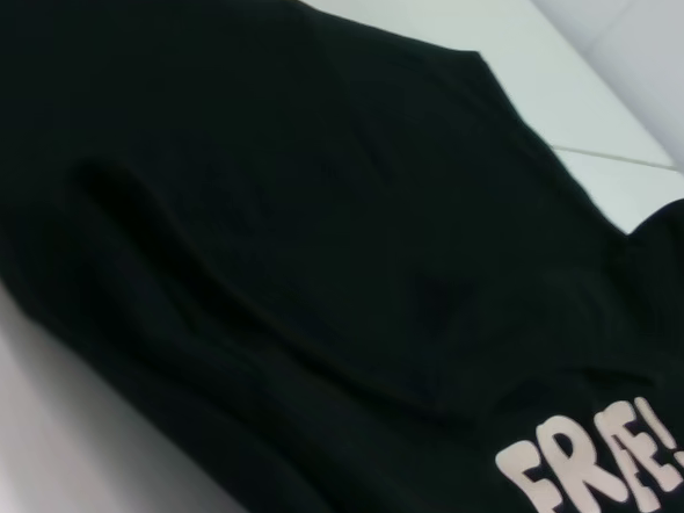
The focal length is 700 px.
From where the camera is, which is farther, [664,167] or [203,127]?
[664,167]

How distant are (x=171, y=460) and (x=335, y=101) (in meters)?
0.281

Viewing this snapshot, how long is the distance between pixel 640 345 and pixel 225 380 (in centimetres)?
32.3

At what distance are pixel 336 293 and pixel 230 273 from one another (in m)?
0.059

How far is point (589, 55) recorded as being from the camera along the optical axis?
96.6cm

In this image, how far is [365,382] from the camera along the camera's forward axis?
0.301 metres

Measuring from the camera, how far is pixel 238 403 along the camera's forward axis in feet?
0.826

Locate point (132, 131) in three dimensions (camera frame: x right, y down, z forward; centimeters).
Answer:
(-9.7, -5.8, 33.1)

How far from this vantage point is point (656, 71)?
2.980 feet

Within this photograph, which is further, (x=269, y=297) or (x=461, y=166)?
(x=461, y=166)

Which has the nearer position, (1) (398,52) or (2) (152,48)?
(2) (152,48)

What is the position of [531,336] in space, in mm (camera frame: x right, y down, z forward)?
(106, 45, 397)

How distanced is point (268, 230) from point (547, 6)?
2.648 feet

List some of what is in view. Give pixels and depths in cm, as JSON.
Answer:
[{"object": "black shirt", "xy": [328, 272], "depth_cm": 34.5}]

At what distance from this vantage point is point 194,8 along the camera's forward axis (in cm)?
43.5

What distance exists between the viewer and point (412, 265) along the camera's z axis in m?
0.388

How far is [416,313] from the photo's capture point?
361 mm

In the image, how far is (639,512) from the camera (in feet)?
1.158
